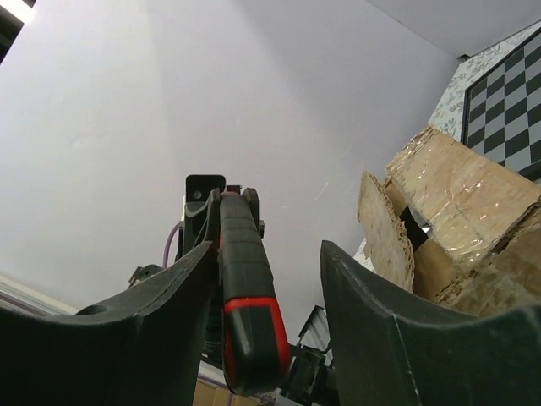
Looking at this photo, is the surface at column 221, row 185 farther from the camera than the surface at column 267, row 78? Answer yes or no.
No.
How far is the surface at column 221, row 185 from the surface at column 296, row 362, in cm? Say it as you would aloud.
Thirty-four centimetres.
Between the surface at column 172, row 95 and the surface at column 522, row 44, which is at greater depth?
The surface at column 172, row 95.
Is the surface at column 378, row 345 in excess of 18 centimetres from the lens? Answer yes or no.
No.
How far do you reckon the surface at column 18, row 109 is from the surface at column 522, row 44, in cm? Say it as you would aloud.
One hundred four centimetres.
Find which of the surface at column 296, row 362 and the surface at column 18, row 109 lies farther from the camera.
The surface at column 18, row 109.
